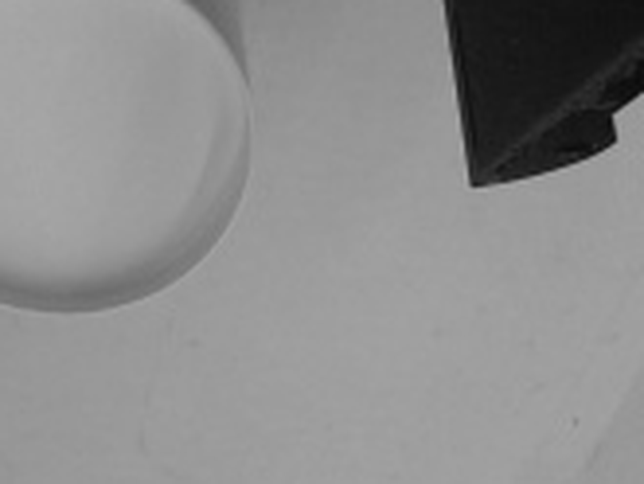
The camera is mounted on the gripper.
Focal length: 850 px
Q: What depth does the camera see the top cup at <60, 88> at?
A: 0.108 m
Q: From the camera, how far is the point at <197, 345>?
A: 0.357 m
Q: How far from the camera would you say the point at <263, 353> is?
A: 0.365 m
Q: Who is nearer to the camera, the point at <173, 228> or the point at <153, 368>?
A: the point at <173, 228>
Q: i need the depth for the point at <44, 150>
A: 0.113 m
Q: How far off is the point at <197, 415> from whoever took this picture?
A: 0.375 m
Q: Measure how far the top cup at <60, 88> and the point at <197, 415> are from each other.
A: 0.285 m
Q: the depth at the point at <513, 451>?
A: 0.420 m
